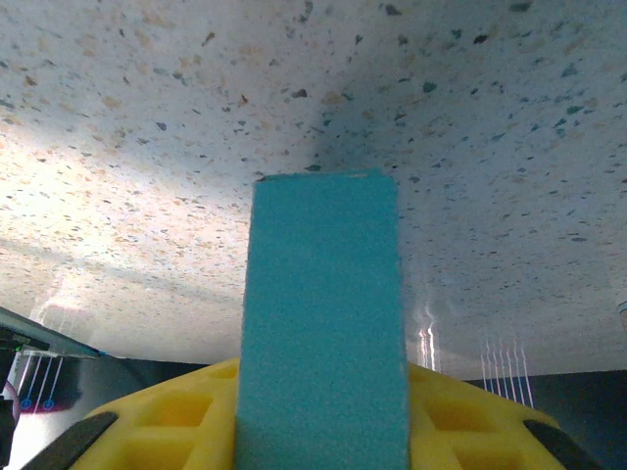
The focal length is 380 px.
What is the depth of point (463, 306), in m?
0.238
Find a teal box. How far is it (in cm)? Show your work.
Pixel: (323, 397)
Endpoints: (244, 320), (403, 320)
Span in the image = 403 - 244 = 159 px
True span ≈ 2.9 cm
Depth = focal length * true span / span in the image = 380 * 2.9 / 159 = 6.9 cm
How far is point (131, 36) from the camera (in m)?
0.069
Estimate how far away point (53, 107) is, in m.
0.087
